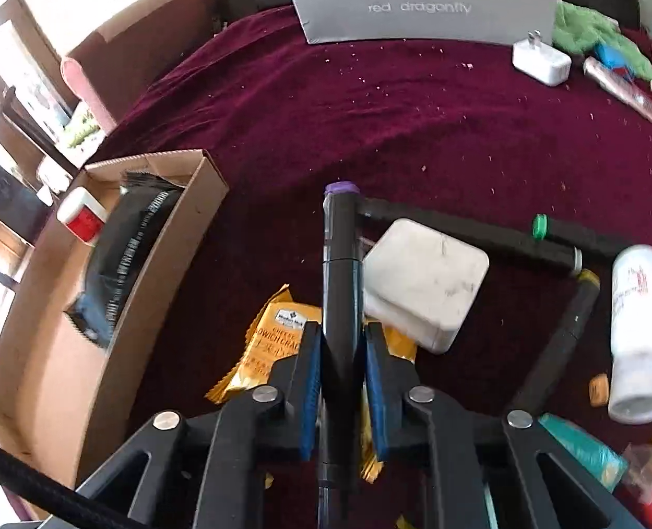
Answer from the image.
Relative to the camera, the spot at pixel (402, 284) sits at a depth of 13.3 centimetres.
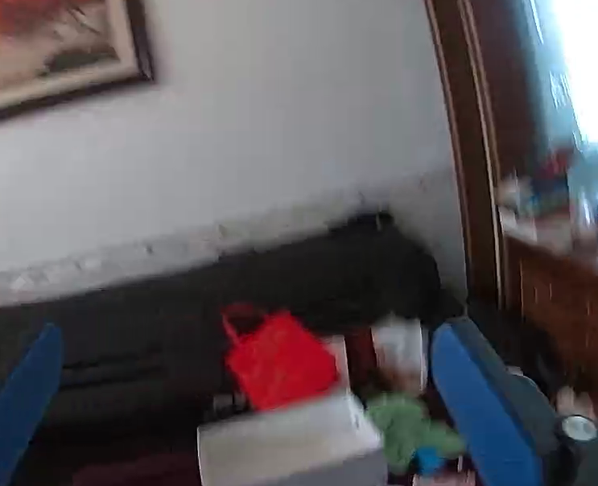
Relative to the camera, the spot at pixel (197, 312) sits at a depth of 164.7 centimetres.
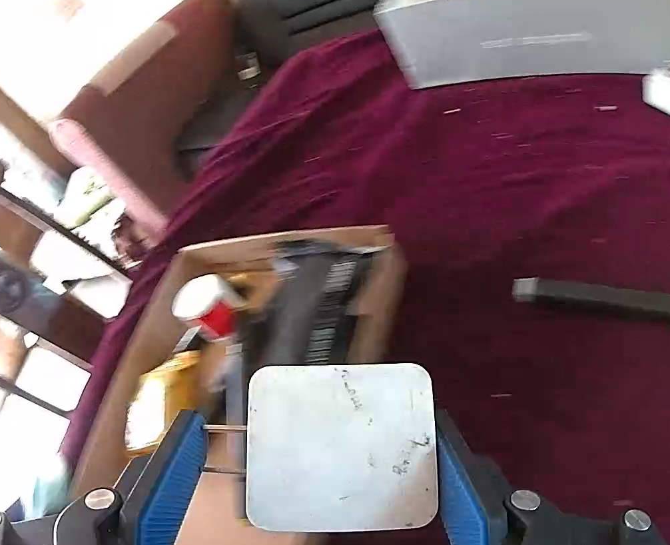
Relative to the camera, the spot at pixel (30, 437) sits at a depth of 171.4 centimetres.
